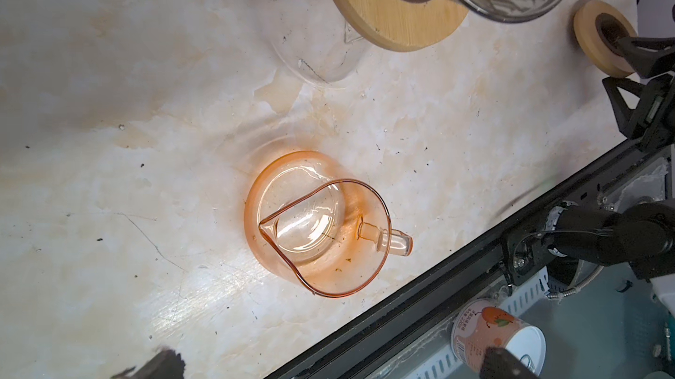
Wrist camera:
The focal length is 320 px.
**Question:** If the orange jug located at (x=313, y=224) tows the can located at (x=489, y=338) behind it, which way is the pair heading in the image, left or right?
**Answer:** Left

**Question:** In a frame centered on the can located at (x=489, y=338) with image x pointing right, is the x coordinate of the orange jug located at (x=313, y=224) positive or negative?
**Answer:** Negative

